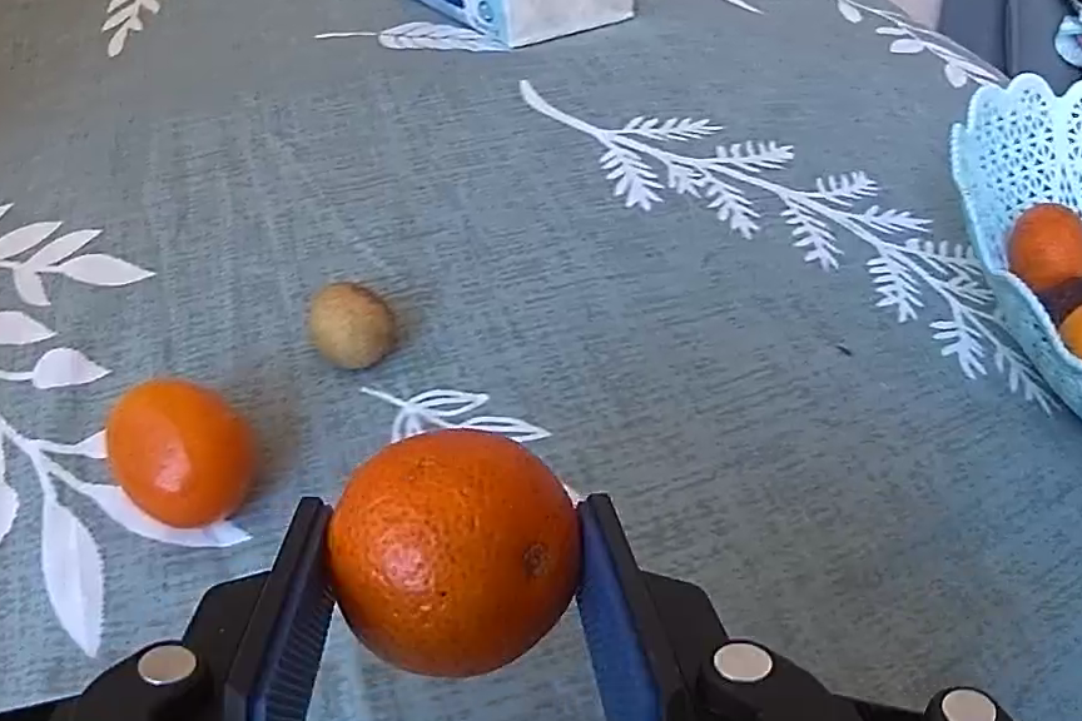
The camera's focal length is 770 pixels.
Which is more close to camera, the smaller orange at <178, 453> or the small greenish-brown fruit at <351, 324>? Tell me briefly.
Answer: The smaller orange, it seems.
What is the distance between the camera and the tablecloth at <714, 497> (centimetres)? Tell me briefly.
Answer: Around 19.4 cm.
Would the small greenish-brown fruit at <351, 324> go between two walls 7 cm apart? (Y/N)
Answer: Y.
